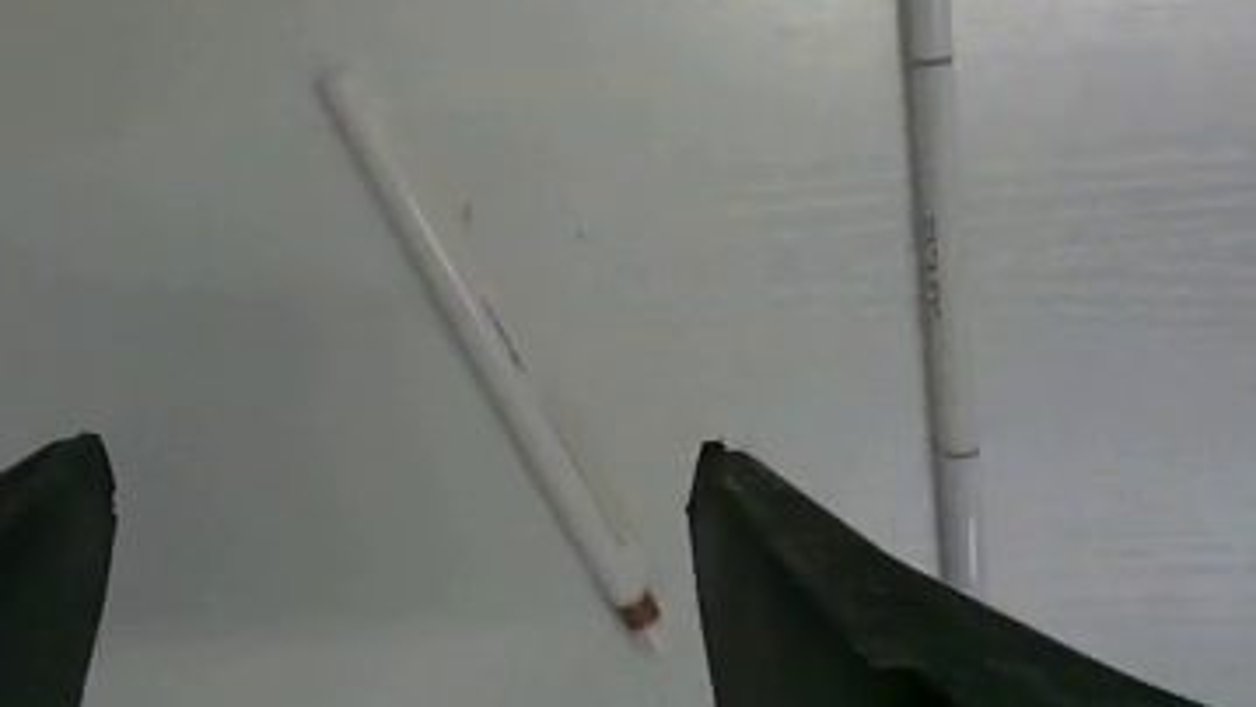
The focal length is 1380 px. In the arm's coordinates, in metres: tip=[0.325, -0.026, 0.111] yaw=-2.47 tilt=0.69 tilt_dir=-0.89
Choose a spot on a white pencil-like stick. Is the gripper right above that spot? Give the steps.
White pencil-like stick: at (614, 565)
Spot straight below the gripper: (428, 296)
Gap right in the image: about 0.035 m
Gap up in the image: about -0.053 m
Image right, in the arm's axes = (cos(yaw), sin(yaw)) = (cos(-2.47), sin(-2.47)) = (-0.783, -0.622)
Image up, in the arm's axes = (-sin(yaw), cos(yaw)) = (0.622, -0.783)
Move = gap right * image right + gap up * image up = 0.035 * (-0.783, -0.622) + (-0.053) * (0.622, -0.783) = (-0.060, 0.020) m
New position = tip + move = (0.325, -0.026) + (-0.060, 0.020) = (0.265, -0.006) m
Distance to move = sqrt((-0.060)^2 + 0.020^2) = 0.063 m
Lined up (within 0.02 m)? 0.063 >= 0.02, so no
